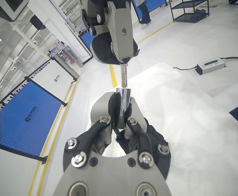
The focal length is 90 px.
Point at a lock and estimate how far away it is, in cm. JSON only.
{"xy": [124, 96], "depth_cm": 10.8}
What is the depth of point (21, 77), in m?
4.10
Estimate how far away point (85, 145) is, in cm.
6.6
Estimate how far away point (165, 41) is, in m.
1.90
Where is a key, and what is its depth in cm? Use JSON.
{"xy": [124, 77], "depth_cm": 11.2}
